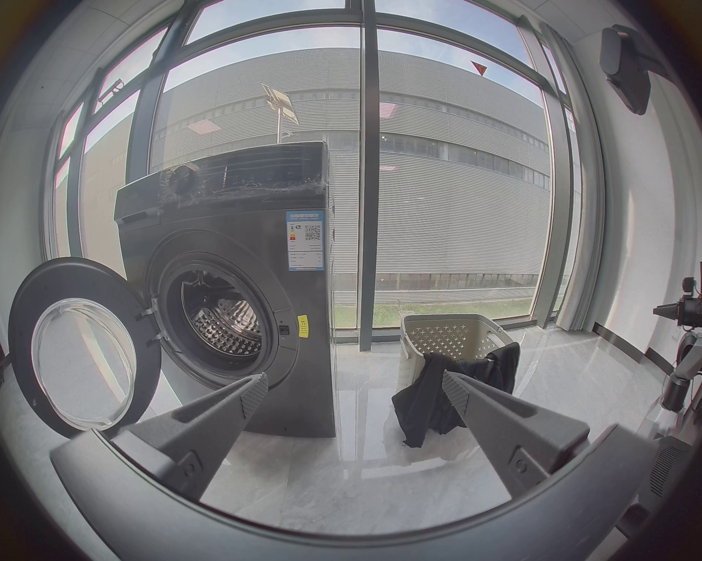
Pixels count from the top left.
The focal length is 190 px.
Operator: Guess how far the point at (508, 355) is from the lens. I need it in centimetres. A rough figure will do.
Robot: It's about 46 centimetres away.
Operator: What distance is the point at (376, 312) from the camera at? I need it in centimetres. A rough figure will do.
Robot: Close to 115 centimetres.
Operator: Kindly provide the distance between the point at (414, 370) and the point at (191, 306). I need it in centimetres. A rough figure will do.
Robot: Approximately 72 centimetres.
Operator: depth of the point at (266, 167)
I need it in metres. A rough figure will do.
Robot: The depth is 0.29 metres.
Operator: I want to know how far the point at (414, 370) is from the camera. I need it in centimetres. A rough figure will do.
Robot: Somewhere near 52 centimetres.
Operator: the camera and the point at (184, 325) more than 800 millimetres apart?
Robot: no
